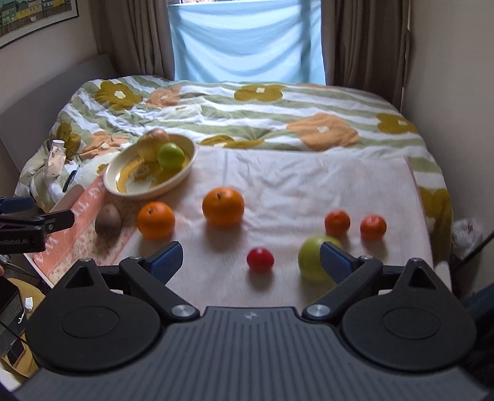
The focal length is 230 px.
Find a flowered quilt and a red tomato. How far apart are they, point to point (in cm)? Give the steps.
Flowered quilt: pixel (105, 116), depth ≈ 104.8 cm
Red tomato: pixel (259, 258), depth ≈ 26.5 cm
Difference in the image plane ≈ 94.6 cm
Depth difference = 104.8 - 26.5 = 78.3 cm
Total distance = √(difference in the image plane² + depth difference²) = √(94.6² + 78.3²) = 122.8 cm
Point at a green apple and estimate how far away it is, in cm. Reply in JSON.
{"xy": [309, 261], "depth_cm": 23.9}
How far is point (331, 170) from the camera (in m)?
0.403
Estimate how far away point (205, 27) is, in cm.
133.2
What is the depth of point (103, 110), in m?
1.060
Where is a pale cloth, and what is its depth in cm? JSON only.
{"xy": [289, 191], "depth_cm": 37.2}
